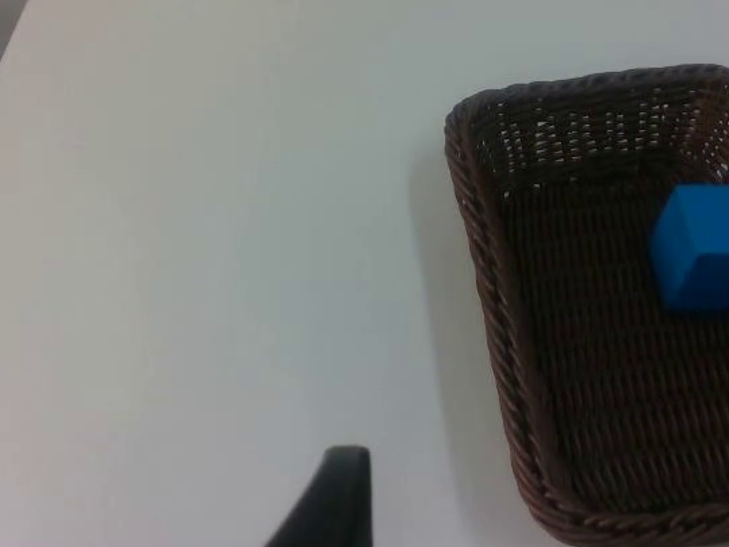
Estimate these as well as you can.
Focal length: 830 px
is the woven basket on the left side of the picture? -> no, it's on the right
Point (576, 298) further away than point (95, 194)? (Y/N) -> N
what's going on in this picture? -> a dark brown woven basket with a blue block in it sits on a pale surface, with a blurry dark shape at the bottom edge.
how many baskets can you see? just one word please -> one
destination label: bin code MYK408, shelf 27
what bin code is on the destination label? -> the bin code is MYK408.
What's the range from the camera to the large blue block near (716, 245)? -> 42.2 cm
